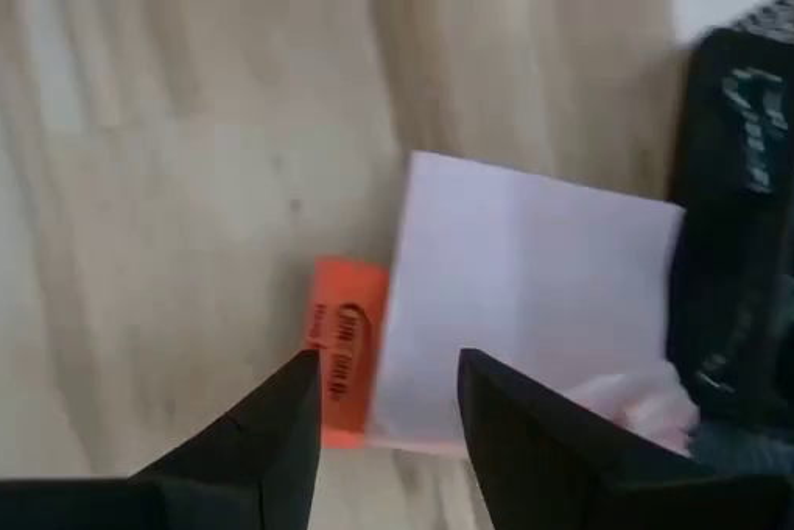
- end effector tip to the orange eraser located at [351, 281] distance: 2.5 centimeters
